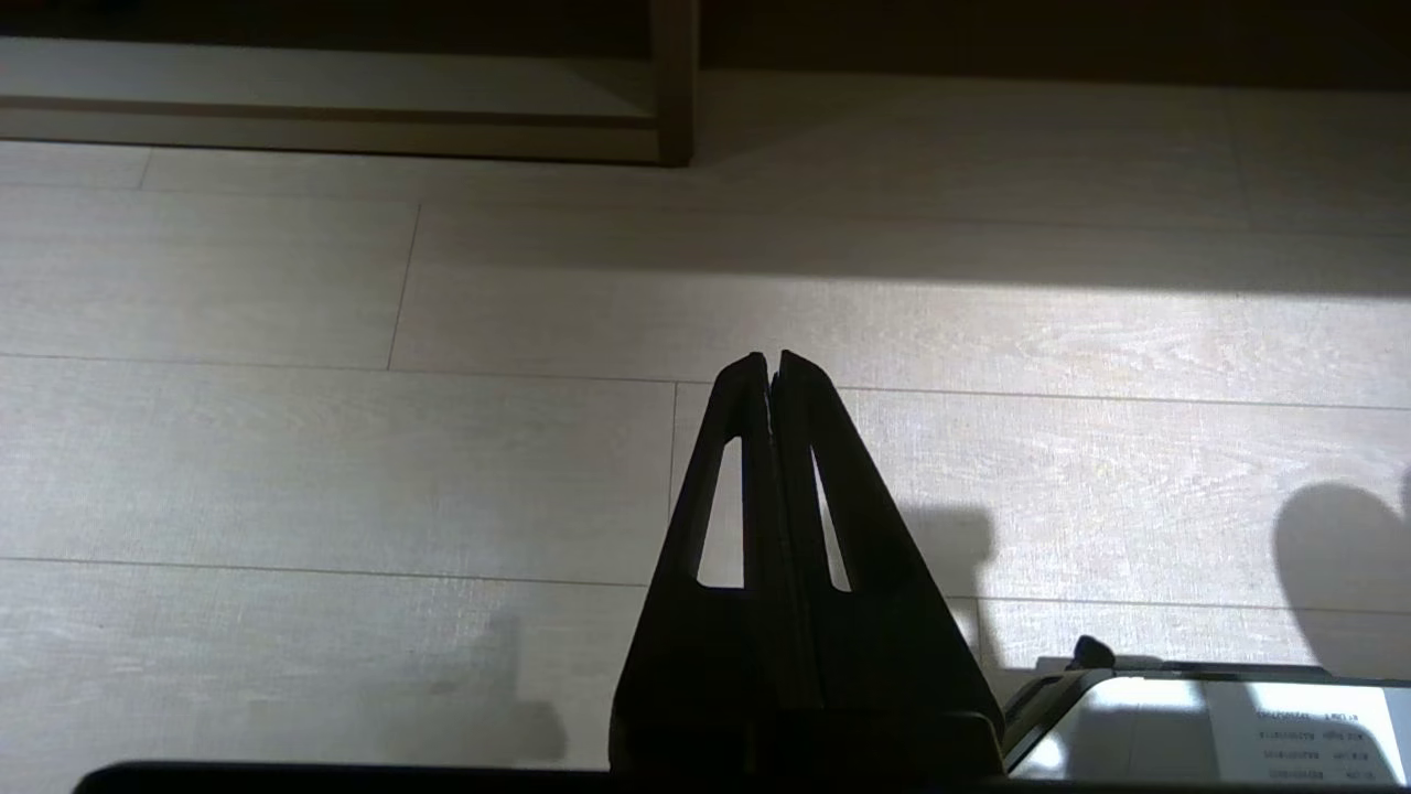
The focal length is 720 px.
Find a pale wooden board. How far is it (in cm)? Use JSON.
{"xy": [389, 472], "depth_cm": 67.5}
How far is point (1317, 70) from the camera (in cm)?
81.6
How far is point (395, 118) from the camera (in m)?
0.718
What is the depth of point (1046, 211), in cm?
76.2
